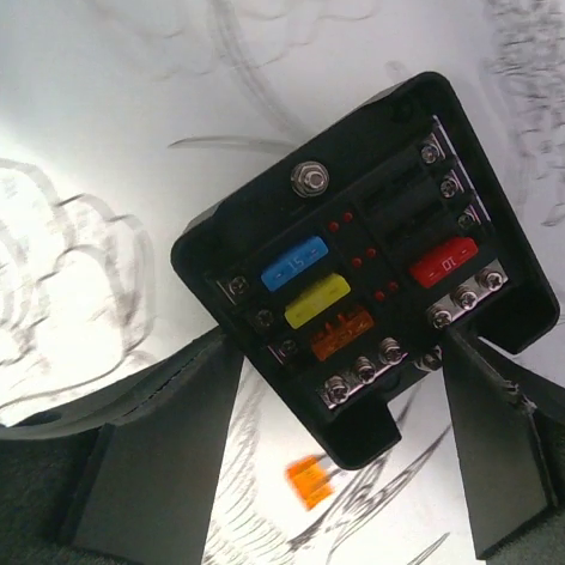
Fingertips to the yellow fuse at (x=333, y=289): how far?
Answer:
2.6 centimeters
